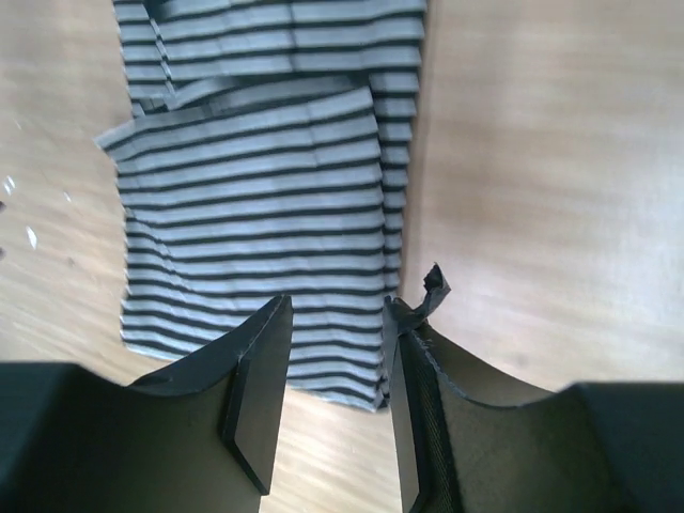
Camera distance of pixel (41, 333)? (Unit: inches) Round it. Digits only.
Answer:
15
farther from camera: pixel (16, 279) or pixel (313, 82)?
Answer:
pixel (16, 279)
Taking depth into account, what's the distance between pixel (16, 279) and pixel (41, 333)? (Unit: inches) Round it. Digits only.
Answer:
2
So how far away from us is pixel (649, 121) in this picture? (Unit: inches) Round it. Digits only.
Answer:
6
camera to pixel (596, 214) distance pls
(Unit: inches) Round it. Digits only.
Answer:
6
What is the distance between the camera and pixel (497, 338)? (Unit: inches) Round it. Digits only.
Answer:
8
